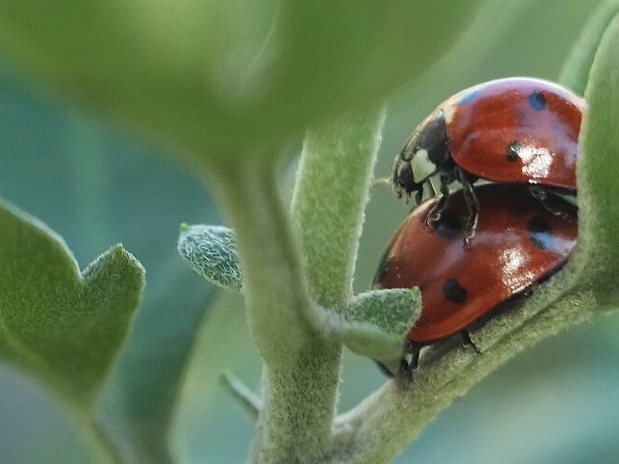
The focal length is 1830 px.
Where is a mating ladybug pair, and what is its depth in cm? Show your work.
Position in the image: (484, 202)
Opposite edges: (410, 367), (537, 79)
Span in the image = √((537 − 410)² + (367 − 79)²) = 315 px
Real span ≈ 1.1 cm
Distance from the camera = focal length × real span ÷ span in the image = 1830 × 1.1 ÷ 315 = 6.4 cm
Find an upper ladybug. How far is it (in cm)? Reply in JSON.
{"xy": [495, 141], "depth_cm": 6.3}
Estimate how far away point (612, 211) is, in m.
0.052
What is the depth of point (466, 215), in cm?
6.3
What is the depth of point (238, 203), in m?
0.043
